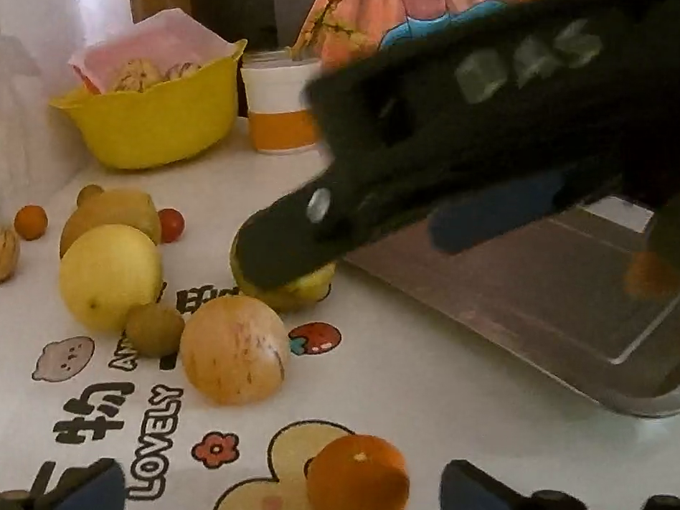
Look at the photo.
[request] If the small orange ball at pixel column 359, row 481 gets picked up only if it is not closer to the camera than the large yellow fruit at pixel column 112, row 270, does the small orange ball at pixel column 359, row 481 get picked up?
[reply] no
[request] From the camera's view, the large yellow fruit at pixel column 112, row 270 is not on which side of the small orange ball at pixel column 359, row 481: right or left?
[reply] right
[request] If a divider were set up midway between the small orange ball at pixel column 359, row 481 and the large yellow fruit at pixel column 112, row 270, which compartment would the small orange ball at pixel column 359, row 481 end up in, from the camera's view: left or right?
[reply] right
